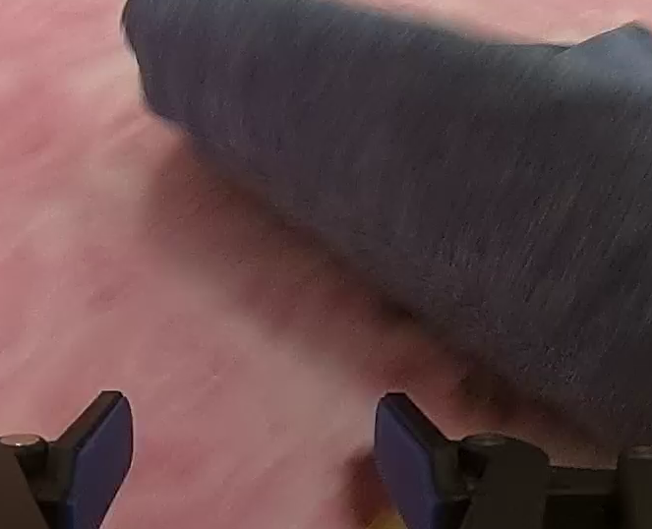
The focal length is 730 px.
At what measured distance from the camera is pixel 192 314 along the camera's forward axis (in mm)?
265

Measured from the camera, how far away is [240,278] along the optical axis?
0.286 m

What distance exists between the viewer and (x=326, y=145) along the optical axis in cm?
23.1

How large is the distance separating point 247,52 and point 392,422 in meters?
0.151

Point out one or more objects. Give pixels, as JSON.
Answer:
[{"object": "folded blue towel", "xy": [469, 174]}]

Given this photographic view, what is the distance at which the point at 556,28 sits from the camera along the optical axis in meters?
0.639

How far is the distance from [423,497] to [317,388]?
16.0cm

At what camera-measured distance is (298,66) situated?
0.757 feet

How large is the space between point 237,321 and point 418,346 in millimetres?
73

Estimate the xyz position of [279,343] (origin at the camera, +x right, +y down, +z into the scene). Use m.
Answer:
(-0.017, 0.029, 0.269)

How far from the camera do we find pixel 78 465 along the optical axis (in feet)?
0.323

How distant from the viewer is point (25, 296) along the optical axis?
0.244 metres

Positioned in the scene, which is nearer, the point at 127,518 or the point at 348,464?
the point at 127,518

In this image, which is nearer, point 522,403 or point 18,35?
point 522,403

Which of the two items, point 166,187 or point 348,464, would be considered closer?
point 348,464

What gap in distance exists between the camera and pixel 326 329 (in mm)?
280

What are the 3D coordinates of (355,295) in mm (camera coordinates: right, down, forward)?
(12, 13, 298)

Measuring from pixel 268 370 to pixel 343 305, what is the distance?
48 millimetres
